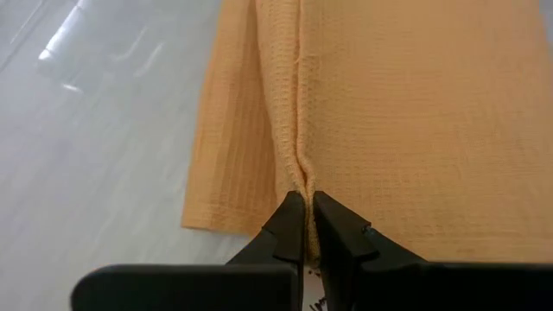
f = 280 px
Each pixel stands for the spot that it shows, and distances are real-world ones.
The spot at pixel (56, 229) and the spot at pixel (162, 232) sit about 63 millimeters from each other.
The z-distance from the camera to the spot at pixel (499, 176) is 147 millimeters.
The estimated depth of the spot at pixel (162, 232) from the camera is 153 millimeters.
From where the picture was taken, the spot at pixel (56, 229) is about 157 millimeters away.
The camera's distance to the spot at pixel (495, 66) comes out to 167 millimeters.
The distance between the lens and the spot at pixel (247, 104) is 167 millimeters.
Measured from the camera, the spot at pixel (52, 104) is 181 millimeters away.
